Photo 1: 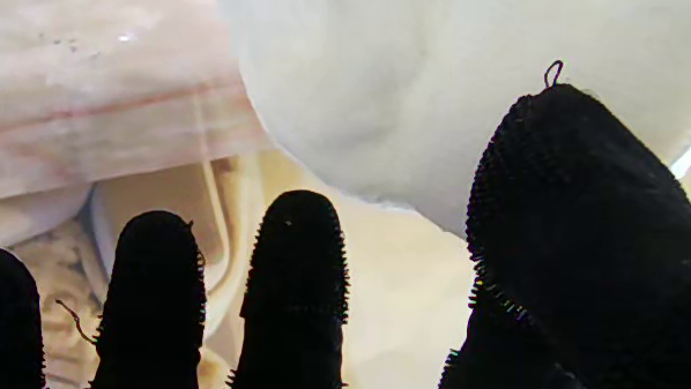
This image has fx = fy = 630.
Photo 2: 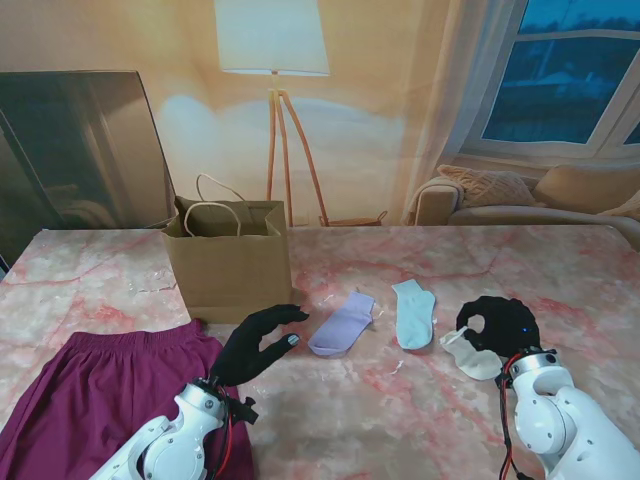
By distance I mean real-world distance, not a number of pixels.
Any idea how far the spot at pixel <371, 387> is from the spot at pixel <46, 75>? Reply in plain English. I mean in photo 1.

A string stretched from the spot at pixel <371, 387> to the spot at pixel <46, 75> would measure 38.4 cm.

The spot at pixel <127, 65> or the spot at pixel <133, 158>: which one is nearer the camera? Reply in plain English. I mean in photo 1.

When the spot at pixel <127, 65> and the spot at pixel <133, 158> are compared by distance to the camera, the closer is the spot at pixel <127, 65>.

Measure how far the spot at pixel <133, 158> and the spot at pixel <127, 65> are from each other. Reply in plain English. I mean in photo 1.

As the crow flies, the spot at pixel <133, 158> to the spot at pixel <127, 65> is 17.6 cm.

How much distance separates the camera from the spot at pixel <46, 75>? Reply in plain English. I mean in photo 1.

Along the camera's viewing axis, the spot at pixel <46, 75> is 21.8 cm out.

